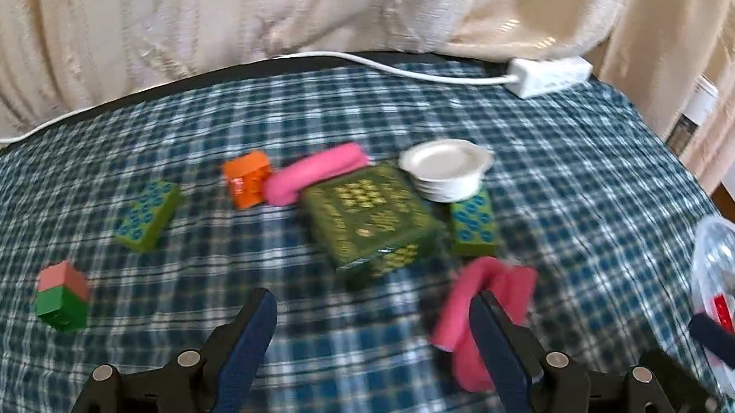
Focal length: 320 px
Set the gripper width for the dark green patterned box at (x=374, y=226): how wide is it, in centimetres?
Approx. 6.6 cm
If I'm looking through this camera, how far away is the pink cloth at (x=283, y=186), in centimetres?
Approx. 19.6 cm
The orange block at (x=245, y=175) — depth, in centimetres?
Approx. 20.8 cm
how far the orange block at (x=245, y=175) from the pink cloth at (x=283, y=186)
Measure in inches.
Approx. 1.4 in
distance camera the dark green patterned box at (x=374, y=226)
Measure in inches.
Approx. 7.2 in
